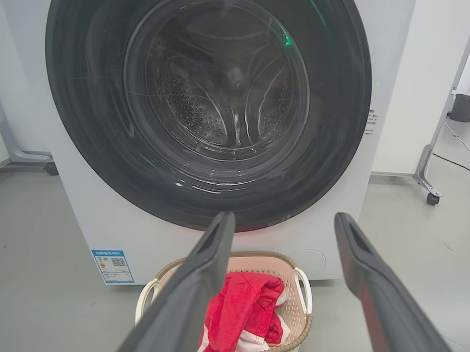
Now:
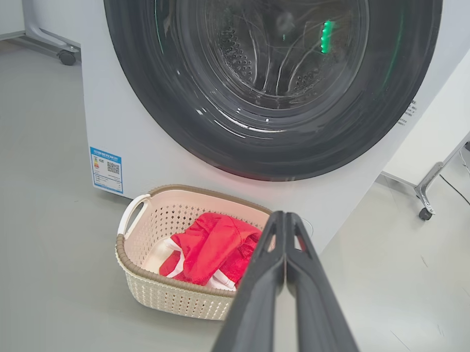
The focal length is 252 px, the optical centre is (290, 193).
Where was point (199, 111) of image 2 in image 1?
[178, 184]
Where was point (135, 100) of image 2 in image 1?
[118, 195]
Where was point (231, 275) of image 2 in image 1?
[257, 331]
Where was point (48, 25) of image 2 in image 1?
[29, 145]
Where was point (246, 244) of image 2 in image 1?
[263, 294]
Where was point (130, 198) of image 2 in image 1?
[142, 285]
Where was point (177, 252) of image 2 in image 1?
[199, 326]
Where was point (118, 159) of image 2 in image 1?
[120, 252]
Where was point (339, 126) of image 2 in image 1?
[310, 156]
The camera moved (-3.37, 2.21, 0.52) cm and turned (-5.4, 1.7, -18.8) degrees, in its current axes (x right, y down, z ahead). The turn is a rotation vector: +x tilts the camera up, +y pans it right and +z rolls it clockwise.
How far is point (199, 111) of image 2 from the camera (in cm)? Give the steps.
Same point in image 1: (178, 184)
Lens distortion: small
Without the rotation = (178, 184) rotated by (5.4, -1.7, 18.8) degrees = (180, 122)
Shift in x = 180 - 199 = -19 px
Pixels from centre = 180 - 290 = -110 px
Depth = (focal length * move right - pixels from centre * move ahead) / shift = (252 * (-3.37) - (-110) * 0.52) / (-19) = (-849.24 - (-57.2)) / (-19) = -792.04 / (-19) = 41.7 cm
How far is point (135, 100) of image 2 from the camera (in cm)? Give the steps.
Same point in image 1: (118, 195)
Lens distortion: small
Without the rotation = (118, 195) rotated by (5.4, -1.7, 18.8) degrees = (117, 113)
Shift in x = 117 - 135 = -18 px
Pixels from centre = 117 - 290 = -173 px
Depth = (focal length * move right - pixels from centre * move ahead) / shift = (252 * (-3.37) - (-173) * 0.52) / (-18) = (-849.24 - (-89.96)) / (-18) = -759.28 / (-18) = 42.2 cm
